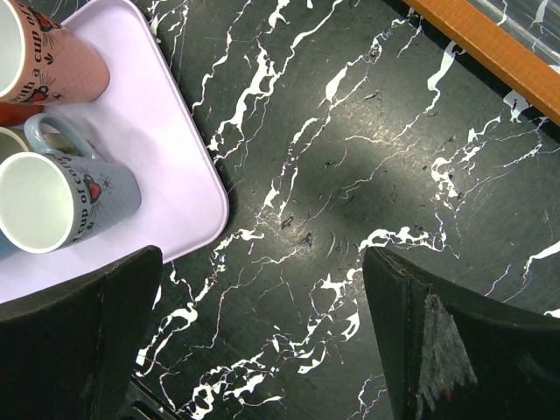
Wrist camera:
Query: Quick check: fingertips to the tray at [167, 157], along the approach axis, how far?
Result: 5.7 inches.
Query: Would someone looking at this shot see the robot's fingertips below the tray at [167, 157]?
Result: Yes.
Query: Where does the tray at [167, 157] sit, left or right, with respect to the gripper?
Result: Left.
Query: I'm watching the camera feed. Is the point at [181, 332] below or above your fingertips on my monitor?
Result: Below.
